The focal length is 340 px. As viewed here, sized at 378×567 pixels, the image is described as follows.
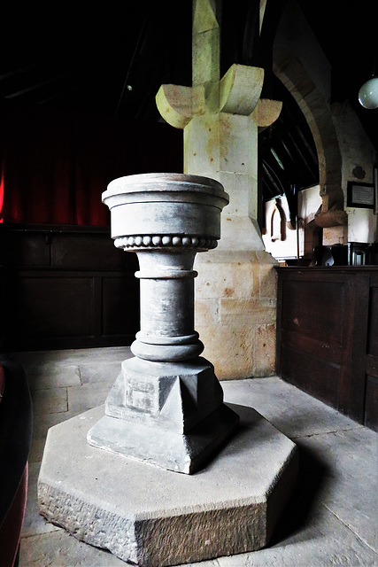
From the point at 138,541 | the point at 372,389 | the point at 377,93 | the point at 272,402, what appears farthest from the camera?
the point at 377,93

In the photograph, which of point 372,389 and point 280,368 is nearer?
point 372,389

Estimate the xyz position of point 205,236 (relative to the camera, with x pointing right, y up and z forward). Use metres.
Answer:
(0.06, 0.16, 1.17)

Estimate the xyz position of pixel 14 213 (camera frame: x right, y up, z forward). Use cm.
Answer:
(-218, 88, 423)

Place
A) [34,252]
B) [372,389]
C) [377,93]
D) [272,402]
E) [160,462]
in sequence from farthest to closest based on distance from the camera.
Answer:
[377,93], [34,252], [272,402], [372,389], [160,462]

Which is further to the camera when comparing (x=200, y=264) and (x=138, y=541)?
(x=200, y=264)

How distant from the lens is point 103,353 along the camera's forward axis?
330 cm

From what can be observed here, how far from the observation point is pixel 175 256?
1.19 meters

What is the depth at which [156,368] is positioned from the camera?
1.17 meters

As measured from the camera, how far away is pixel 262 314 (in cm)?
243

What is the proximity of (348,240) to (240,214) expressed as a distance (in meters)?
5.82

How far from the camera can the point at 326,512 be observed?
1062 mm

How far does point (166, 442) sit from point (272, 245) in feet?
40.2

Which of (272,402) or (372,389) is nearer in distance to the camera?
(372,389)

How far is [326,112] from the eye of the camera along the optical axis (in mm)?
5906

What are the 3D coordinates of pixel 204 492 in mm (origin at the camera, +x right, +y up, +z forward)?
(42, -578, 938)

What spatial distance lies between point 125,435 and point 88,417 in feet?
0.97

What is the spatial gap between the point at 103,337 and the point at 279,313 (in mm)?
1968

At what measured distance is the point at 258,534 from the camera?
3.06ft

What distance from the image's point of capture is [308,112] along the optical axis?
5965 mm

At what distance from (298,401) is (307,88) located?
5307mm

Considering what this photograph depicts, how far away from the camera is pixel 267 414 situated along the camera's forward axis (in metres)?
1.81

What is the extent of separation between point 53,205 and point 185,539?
436 centimetres
